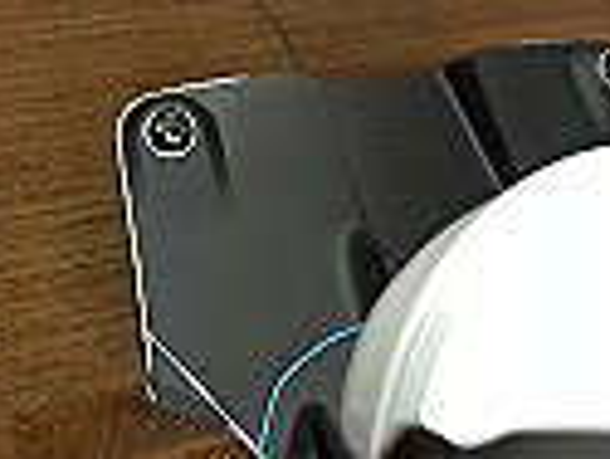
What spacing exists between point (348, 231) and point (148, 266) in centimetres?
19.6

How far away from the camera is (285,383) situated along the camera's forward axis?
0.392 metres

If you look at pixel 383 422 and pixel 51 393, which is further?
pixel 51 393

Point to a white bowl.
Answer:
[544,319]

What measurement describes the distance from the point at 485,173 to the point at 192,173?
13.38 inches

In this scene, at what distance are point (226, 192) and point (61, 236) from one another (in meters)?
0.354

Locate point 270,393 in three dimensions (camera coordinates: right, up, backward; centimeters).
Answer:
(-3.1, -14.3, -38.7)

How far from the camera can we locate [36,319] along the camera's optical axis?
0.613 meters

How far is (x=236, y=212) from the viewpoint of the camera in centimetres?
43.3

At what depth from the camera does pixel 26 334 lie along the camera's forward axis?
60.1 centimetres

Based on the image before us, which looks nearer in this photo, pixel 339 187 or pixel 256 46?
pixel 339 187

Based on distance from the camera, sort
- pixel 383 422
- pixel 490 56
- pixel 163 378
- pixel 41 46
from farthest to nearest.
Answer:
pixel 41 46, pixel 490 56, pixel 163 378, pixel 383 422

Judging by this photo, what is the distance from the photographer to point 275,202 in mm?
444

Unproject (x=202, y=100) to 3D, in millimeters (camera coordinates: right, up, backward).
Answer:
(-109, 137, -460)

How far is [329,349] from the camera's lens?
406 mm

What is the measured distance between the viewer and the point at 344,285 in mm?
427

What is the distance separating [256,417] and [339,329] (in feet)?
0.350

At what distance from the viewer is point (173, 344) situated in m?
0.385
